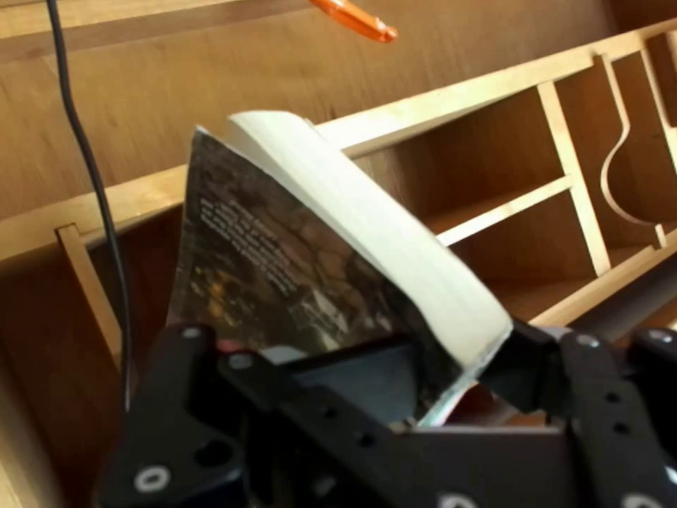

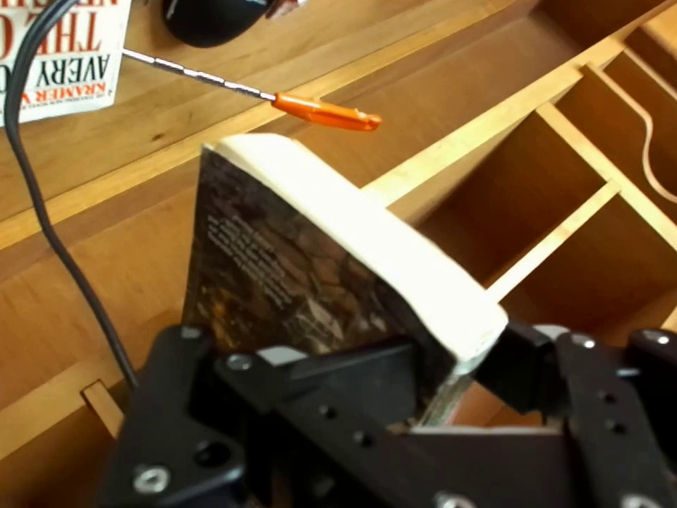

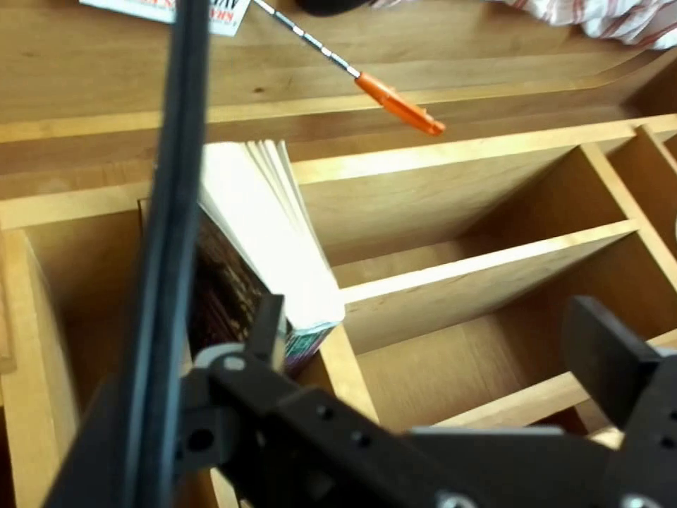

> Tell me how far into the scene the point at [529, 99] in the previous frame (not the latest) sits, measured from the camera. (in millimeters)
~378 millimetres
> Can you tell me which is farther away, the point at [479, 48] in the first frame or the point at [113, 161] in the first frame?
The point at [479, 48] in the first frame
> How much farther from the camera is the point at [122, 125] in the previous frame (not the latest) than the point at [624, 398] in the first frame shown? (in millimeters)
241 millimetres
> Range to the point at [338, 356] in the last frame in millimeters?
~274 millimetres
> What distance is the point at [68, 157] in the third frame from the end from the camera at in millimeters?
~366 millimetres
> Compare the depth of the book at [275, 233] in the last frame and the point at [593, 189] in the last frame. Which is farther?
The point at [593, 189] in the last frame
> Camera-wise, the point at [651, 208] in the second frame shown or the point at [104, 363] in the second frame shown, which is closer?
The point at [104, 363] in the second frame shown
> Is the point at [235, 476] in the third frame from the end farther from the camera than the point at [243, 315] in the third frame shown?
Nope
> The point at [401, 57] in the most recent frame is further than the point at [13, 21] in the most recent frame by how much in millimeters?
~165 millimetres
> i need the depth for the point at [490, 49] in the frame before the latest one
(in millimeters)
~613 millimetres
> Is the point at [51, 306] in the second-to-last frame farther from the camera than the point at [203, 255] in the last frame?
Yep
